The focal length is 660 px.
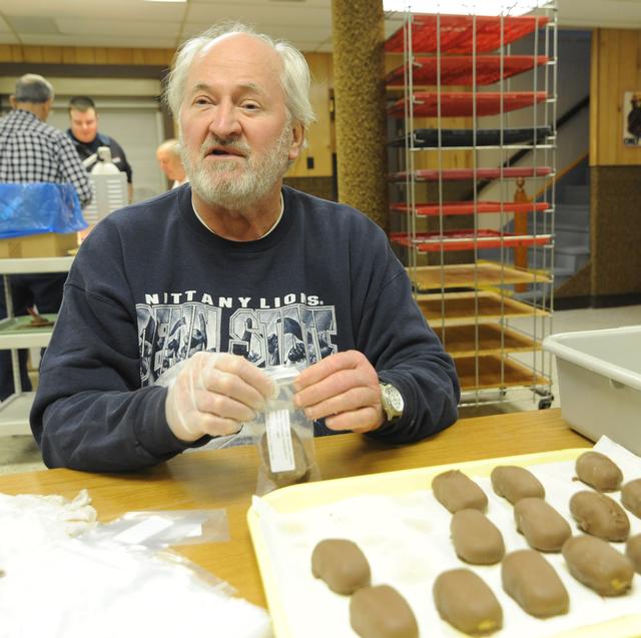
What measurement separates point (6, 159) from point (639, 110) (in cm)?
508

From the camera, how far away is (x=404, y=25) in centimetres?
247

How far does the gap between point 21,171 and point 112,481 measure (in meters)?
2.68

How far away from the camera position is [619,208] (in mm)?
5777

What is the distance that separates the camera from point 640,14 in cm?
499

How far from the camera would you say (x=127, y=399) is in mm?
916

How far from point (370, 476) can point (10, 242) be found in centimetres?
232

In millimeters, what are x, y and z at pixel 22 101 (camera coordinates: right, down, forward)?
(-1439, -1050, 3178)

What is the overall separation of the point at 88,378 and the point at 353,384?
16.8 inches

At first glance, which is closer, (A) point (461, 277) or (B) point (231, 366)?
(B) point (231, 366)

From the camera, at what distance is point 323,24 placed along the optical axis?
4.78 m

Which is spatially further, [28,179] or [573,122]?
[573,122]

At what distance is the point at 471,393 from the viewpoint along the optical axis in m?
3.41

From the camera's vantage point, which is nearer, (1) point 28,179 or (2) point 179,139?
(2) point 179,139

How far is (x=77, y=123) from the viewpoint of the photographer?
429cm

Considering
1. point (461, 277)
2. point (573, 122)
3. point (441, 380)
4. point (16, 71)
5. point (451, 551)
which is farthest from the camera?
point (573, 122)

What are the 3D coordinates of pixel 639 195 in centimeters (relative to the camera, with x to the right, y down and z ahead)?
(282, -109, 581)

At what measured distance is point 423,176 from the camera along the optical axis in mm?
2490

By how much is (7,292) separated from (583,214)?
5178 mm

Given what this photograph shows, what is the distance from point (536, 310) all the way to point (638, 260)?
3.68 meters

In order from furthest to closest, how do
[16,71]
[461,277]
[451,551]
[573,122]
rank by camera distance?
[573,122] > [16,71] > [461,277] > [451,551]

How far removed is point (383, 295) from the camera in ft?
4.02

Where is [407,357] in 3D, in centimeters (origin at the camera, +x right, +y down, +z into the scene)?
(15, 7, 115)
